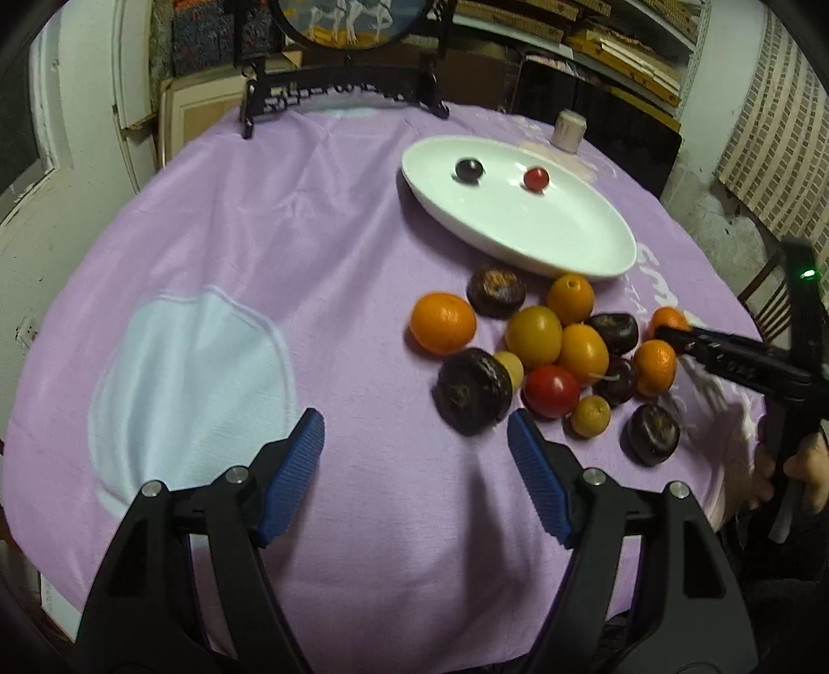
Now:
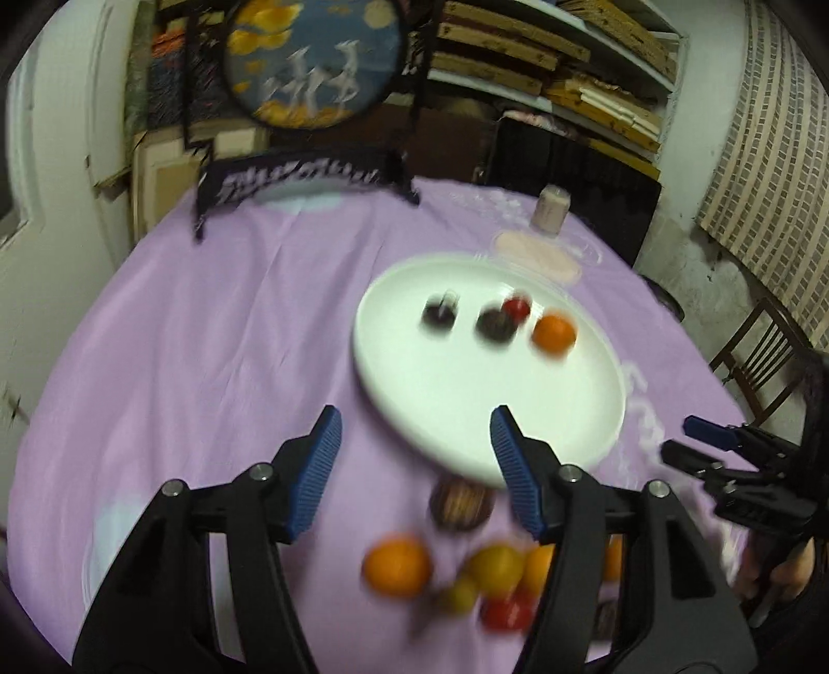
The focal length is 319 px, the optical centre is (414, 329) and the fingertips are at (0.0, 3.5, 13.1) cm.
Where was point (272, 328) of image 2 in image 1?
[327, 174]
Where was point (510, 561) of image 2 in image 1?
[548, 320]
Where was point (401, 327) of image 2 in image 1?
[438, 174]
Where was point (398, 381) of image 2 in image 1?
[438, 201]
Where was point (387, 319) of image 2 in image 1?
[427, 168]
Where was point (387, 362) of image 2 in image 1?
[428, 190]
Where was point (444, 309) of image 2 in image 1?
[475, 162]
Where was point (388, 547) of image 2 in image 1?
[437, 293]
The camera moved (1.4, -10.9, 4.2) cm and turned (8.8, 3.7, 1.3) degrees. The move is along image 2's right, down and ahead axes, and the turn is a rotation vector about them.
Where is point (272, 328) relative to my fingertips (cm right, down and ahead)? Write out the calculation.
In image 1: (327, 174)
Lens distortion: too large to triangulate
Depth by eye ≈ 26.7 cm
Right of the camera ≈ -12.7 cm
Down from the camera ≈ -0.1 cm
Offset = (right, down, depth) - fingertips = (-12.7, -0.1, 26.7) - (0.0, 3.5, 13.1) = (-12.7, -3.6, 13.6) cm
Would closing now pinch that exact spot? no
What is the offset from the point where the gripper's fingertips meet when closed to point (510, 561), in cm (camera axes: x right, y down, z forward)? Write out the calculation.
In image 1: (548, 320)
Lens distortion: too large to triangulate
Depth by eye ≈ 13.8 cm
Right of the camera ≈ 5.4 cm
Down from the camera ≈ 13.1 cm
Offset = (right, down, depth) - fingertips = (5.4, 13.1, 13.8) - (0.0, 3.5, 13.1) = (5.4, 9.6, 0.7) cm
Would closing now pinch that exact spot? no
